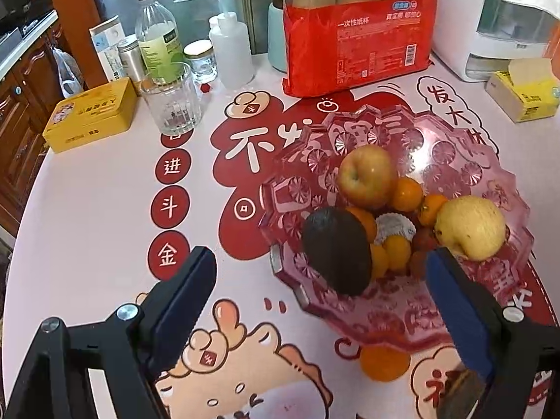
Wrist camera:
- With the photo rotated by one half turn, is the bottle seen at <229, 38> to the left or right of the apple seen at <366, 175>?
- right
- To move the bottle seen at <229, 38> onto the spot of the dark avocado by the shortest path, which way does it go in the image, left or right?
- right
- Suppose the picture is drawn on a screen starting at its top row. Which shows up first, the apple or the dark avocado?
- the apple
- If you stood in front of the camera looking at it, would the apple be on your left?
- yes
